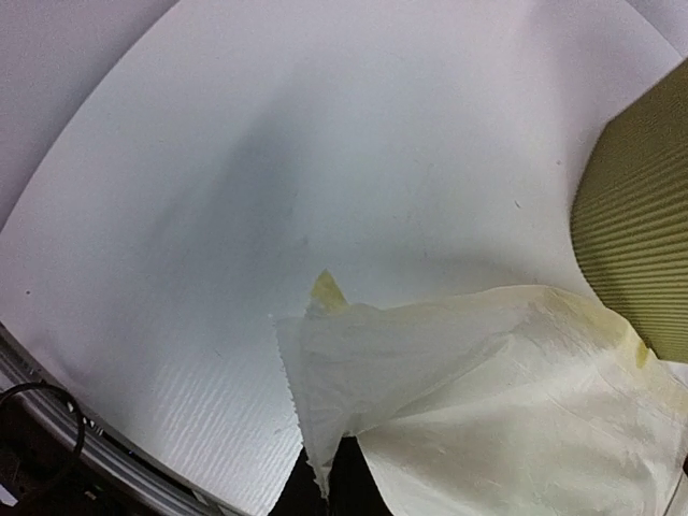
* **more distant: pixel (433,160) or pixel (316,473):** Pixel (433,160).
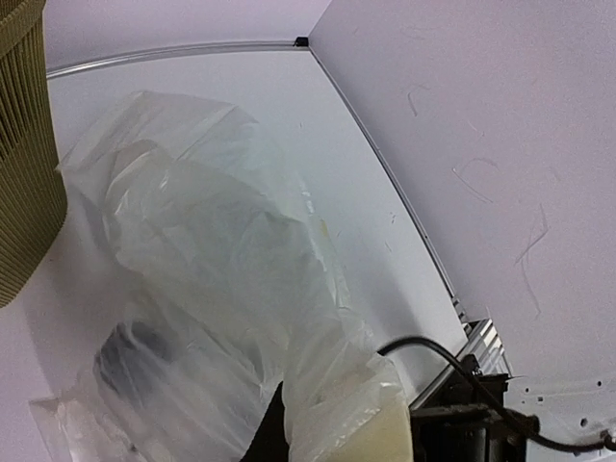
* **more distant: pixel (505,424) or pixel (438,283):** Pixel (438,283).
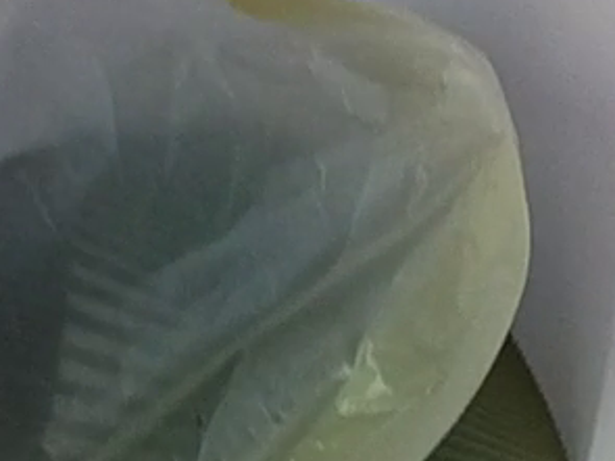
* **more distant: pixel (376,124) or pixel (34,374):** Pixel (376,124).
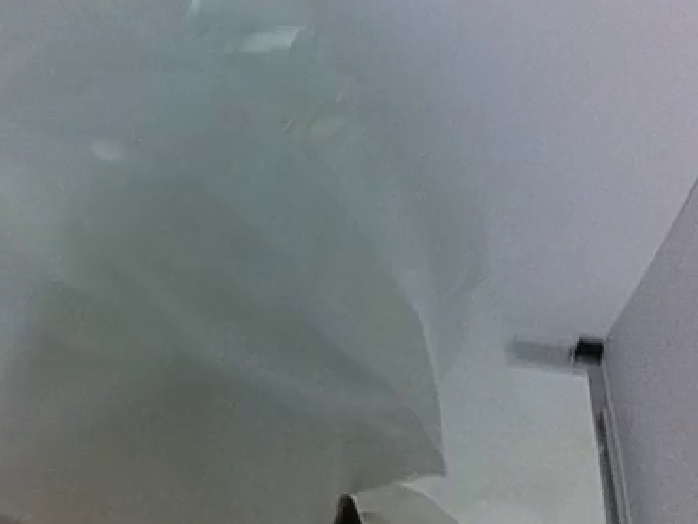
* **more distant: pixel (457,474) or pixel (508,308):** Pixel (508,308).
